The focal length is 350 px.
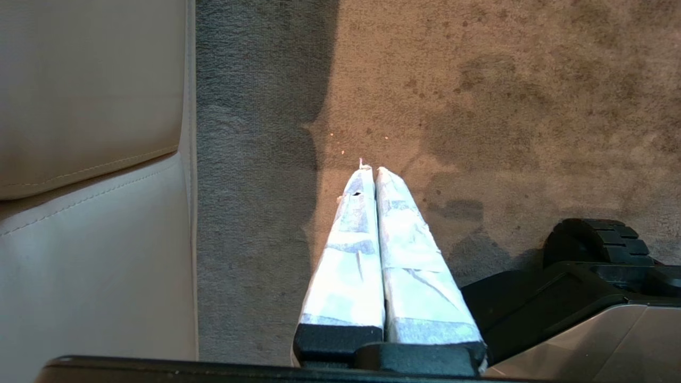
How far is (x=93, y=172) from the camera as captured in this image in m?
0.220

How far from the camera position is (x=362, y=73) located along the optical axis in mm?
475

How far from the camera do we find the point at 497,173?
0.510m

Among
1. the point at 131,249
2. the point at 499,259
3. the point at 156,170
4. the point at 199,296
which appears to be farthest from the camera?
the point at 199,296

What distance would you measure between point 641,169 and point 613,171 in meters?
0.039

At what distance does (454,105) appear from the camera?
483 mm

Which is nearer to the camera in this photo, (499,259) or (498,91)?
(498,91)

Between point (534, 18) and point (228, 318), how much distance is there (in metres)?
0.647

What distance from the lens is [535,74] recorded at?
46.7 cm

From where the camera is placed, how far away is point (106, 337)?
0.235 metres

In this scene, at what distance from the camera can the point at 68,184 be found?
207mm

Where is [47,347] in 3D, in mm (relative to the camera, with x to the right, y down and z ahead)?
(-160, 82, 187)

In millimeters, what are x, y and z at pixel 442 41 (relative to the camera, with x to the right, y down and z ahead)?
(135, -208, 460)

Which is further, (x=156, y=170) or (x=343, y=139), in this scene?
(x=343, y=139)

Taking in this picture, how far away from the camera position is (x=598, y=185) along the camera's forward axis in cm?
50.9

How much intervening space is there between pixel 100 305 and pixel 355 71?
39.1cm

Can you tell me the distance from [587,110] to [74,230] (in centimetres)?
58.9

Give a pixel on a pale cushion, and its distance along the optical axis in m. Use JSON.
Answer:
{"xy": [91, 160], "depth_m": 0.212}
